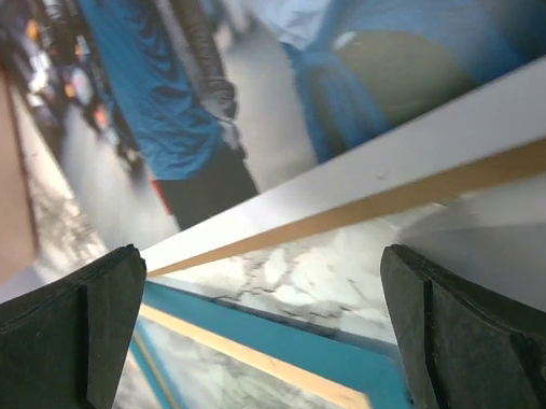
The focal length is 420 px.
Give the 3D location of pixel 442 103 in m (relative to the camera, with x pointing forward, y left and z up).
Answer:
(0.113, -0.046, 0.027)

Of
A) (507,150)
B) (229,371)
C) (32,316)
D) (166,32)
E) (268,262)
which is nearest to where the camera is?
(32,316)

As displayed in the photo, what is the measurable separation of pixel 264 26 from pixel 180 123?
78 millimetres

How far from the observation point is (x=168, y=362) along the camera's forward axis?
421 mm

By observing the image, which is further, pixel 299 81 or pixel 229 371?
pixel 229 371

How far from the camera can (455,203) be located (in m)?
0.126

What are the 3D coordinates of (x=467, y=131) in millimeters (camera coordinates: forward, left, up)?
(112, -52, 20)

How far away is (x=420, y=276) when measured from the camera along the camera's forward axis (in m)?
0.111

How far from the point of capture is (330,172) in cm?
15.2

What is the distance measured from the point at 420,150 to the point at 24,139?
40.8 centimetres

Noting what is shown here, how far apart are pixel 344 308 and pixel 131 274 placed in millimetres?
95

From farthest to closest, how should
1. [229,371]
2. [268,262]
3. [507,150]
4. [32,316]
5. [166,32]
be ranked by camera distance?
1. [229,371]
2. [268,262]
3. [166,32]
4. [507,150]
5. [32,316]

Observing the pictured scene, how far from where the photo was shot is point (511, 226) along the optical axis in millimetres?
118

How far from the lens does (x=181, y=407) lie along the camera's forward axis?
472 mm

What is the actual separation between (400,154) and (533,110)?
0.039 metres

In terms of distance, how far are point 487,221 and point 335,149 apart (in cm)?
5.3

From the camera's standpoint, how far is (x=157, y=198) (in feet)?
0.850

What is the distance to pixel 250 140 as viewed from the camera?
0.174 meters

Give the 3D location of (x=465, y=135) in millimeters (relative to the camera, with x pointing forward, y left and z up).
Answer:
(113, -52, 19)

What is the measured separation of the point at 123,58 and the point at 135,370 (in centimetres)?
45.8

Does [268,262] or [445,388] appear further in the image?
[268,262]

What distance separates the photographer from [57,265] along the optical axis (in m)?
0.589

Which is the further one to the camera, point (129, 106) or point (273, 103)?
point (129, 106)
